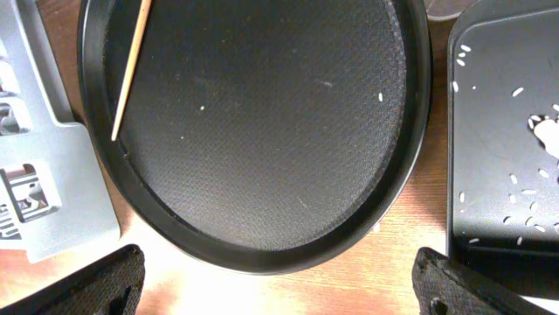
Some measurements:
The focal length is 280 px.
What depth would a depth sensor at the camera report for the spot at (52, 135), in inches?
around 13.3 inches
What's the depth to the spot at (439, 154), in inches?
around 8.7 inches
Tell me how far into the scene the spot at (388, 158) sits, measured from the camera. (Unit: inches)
around 9.2 inches
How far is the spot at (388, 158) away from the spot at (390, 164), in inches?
around 0.2 inches
